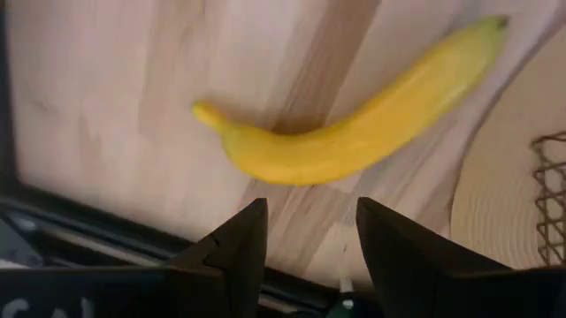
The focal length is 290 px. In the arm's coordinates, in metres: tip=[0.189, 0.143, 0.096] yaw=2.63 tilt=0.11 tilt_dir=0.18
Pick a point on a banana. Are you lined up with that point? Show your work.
Banana: at (315, 157)
Where the gripper would land: (313, 142)
Error right in the image: about 0.002 m
Error up in the image: about -0.008 m
Image right, in the arm's axes = (cos(yaw), sin(yaw)) = (cos(2.63), sin(2.63)) = (-0.872, 0.490)
Image up, in the arm's axes = (-sin(yaw), cos(yaw)) = (-0.490, -0.872)
Move = error right * image right + error up * image up = 0.002 * (-0.872, 0.490) + (-0.008) * (-0.490, -0.872) = (0.002, 0.008) m
New position = tip + move = (0.189, 0.143) + (0.002, 0.008) = (0.191, 0.151) m
Length of the move = sqrt(0.002^2 + 0.008^2) = 0.008 m
Lined up (within 0.02 m)? 0.008 < 0.02, so yes
